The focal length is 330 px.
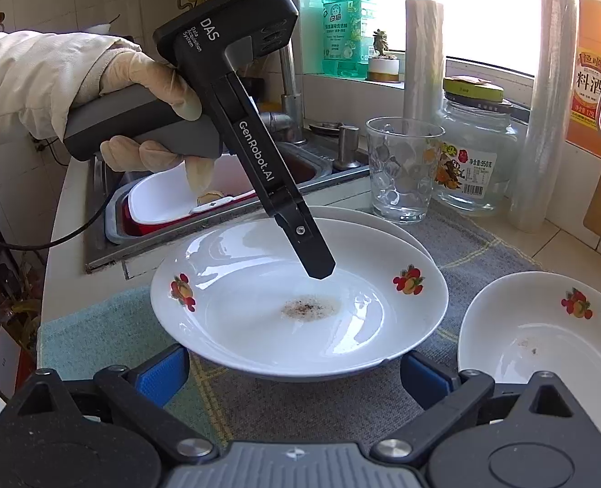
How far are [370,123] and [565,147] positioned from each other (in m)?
0.245

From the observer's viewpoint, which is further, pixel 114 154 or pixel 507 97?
pixel 507 97

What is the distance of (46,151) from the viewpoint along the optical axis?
4.189ft

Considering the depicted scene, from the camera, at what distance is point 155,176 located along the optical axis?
52.0 centimetres

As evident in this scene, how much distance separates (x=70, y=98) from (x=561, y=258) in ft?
1.546

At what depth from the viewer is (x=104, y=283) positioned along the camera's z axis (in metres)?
0.288

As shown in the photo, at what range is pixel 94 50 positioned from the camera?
0.598ft

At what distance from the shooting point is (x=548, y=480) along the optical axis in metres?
0.036

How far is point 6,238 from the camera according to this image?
52.39 inches

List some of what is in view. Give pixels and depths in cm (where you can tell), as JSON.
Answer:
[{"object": "sink", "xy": [305, 163], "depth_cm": 52.4}, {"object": "glass mug", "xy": [402, 169]}, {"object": "white fruit-print plate", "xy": [261, 314]}, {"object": "glass jar", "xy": [475, 151]}]

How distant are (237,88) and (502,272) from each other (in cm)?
26.4

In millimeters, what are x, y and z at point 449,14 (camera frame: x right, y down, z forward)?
(289, -454, 500)

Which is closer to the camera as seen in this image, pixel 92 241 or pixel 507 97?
pixel 92 241

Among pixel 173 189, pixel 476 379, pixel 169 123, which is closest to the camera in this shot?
pixel 476 379

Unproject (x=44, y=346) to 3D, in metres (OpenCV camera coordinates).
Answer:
(-0.215, 0.081, 0.213)

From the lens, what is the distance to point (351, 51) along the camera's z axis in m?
0.601

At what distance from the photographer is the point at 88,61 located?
181 mm

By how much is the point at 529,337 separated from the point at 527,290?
0.116 feet
